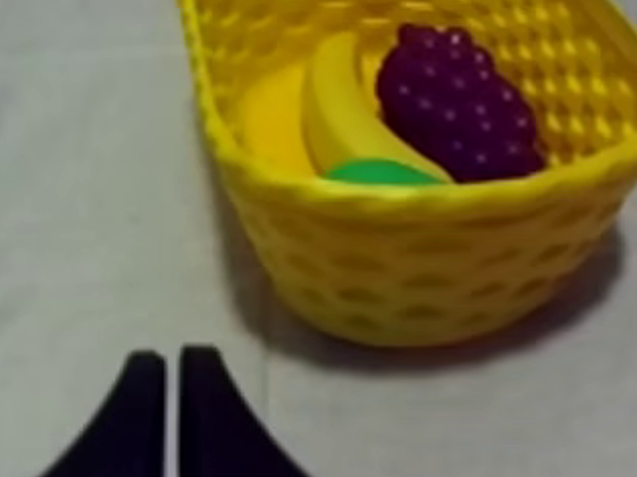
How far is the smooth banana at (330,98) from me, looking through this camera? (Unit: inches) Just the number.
14.5
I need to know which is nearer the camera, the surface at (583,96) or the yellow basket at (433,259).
yellow basket at (433,259)
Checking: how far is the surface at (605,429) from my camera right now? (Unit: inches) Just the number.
11.4
